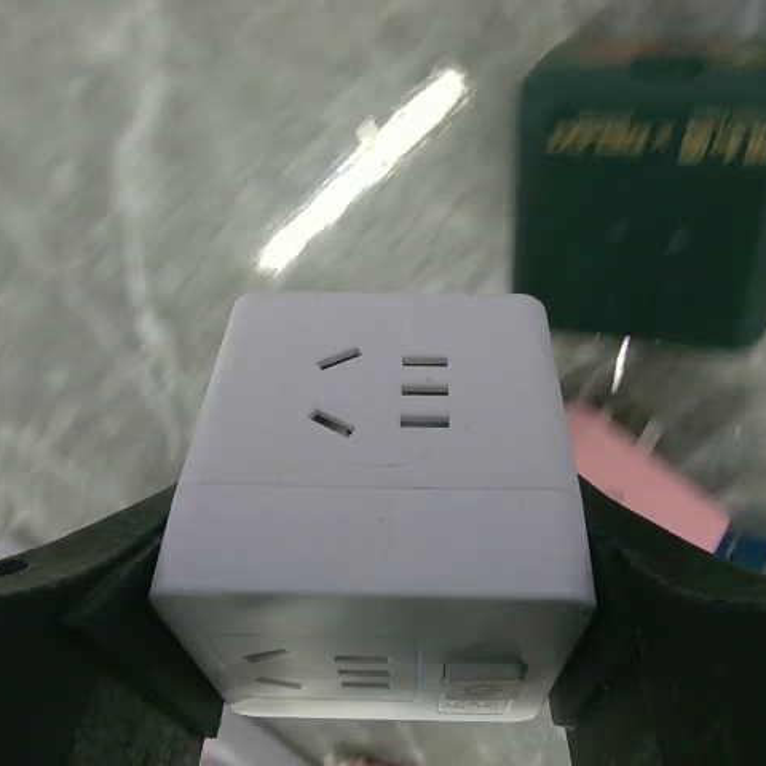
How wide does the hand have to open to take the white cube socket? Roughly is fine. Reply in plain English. In reality, the white cube socket is 59 mm wide.
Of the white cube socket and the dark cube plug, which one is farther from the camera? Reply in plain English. When the dark cube plug and the white cube socket are compared by camera distance, the farther is the dark cube plug.
